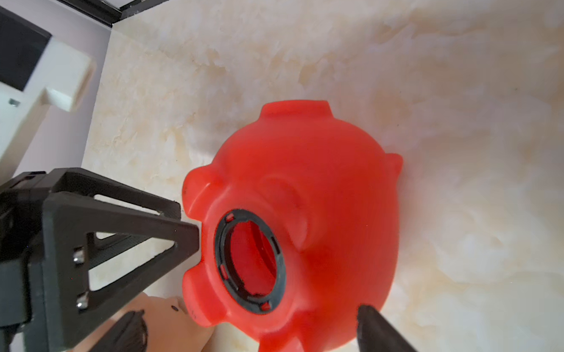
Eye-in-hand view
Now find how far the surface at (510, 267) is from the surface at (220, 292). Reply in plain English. They're about 14.3 centimetres apart.
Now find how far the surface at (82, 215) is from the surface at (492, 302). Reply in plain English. They're about 20.4 centimetres apart.
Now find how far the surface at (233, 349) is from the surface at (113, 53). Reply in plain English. They're about 50.0 centimetres apart.
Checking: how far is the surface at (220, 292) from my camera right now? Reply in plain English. Its depth is about 13.9 centimetres.
